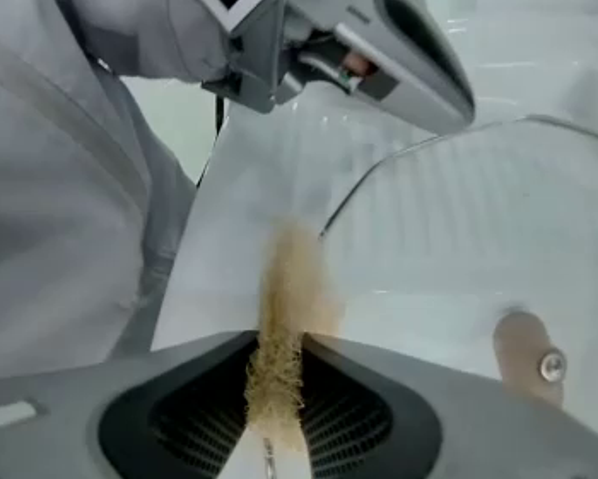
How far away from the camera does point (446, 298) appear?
0.15 m

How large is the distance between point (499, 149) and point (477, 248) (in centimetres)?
9.5

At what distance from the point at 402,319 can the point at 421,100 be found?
12.3cm

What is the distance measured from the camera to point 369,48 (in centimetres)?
9.3

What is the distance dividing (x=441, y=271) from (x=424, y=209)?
0.144 ft

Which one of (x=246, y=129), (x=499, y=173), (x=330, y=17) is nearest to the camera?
(x=330, y=17)

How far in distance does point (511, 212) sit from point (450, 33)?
0.18 m

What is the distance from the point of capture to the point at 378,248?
16.6 cm

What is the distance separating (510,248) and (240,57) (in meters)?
0.21

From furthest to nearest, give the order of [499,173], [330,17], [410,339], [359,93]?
[499,173], [410,339], [359,93], [330,17]

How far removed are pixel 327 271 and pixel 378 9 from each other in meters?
0.15

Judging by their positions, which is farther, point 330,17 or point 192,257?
point 192,257

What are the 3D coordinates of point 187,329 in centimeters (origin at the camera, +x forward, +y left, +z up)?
(14.2, 6.5, -5.4)

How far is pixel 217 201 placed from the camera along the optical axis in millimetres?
179

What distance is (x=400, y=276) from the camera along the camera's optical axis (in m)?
0.16

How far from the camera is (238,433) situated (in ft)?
0.31

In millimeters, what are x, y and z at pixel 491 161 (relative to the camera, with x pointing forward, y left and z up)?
(176, -155, 58)

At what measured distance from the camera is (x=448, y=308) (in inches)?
5.87

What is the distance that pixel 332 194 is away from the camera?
0.603 ft

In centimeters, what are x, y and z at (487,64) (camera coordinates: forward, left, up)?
(17.8, -18.0, 15.5)

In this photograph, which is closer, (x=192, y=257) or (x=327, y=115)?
(x=192, y=257)

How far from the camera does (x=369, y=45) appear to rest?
93 millimetres
